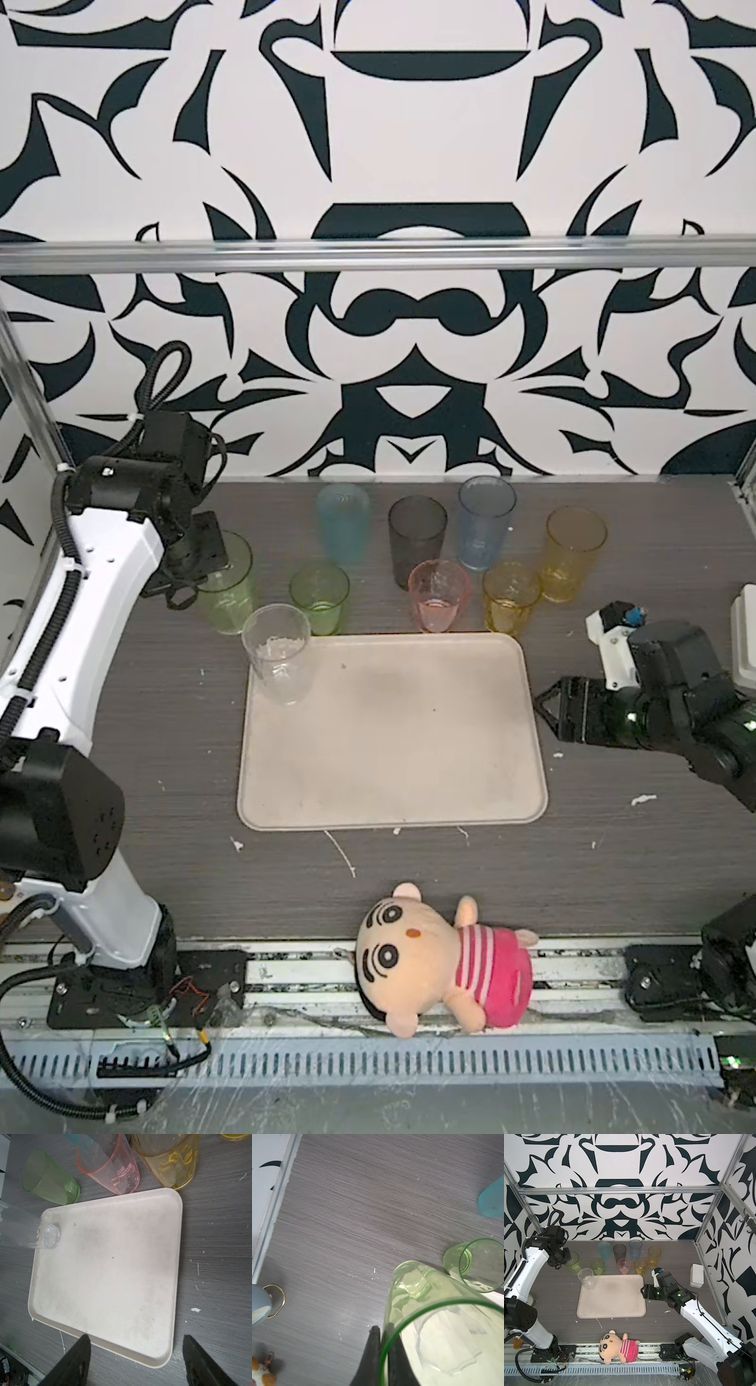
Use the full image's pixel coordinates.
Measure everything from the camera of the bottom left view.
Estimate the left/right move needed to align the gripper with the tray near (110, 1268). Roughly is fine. Left by 0.06 metres
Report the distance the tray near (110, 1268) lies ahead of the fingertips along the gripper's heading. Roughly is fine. 0.18 metres
